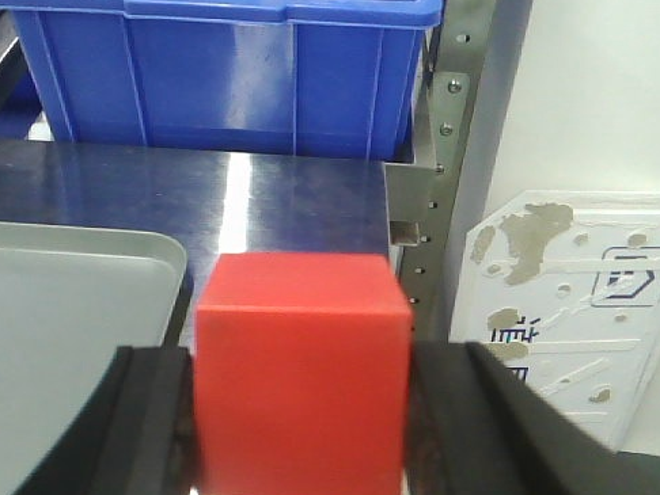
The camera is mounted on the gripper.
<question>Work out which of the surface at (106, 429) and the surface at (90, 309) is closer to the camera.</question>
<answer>Going with the surface at (106, 429).</answer>
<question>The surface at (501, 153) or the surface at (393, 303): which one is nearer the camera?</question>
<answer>The surface at (393, 303) is nearer the lens.</answer>
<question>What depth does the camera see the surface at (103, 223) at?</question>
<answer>Its depth is about 48.1 cm.</answer>
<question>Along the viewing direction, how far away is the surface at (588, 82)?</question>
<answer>Around 75.2 cm.</answer>
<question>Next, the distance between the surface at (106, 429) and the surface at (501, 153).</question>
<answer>It's about 76.3 cm.</answer>
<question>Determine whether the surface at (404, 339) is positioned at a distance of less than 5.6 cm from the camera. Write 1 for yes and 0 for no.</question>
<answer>0</answer>
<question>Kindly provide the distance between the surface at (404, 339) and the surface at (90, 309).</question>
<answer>About 34.0 cm.</answer>
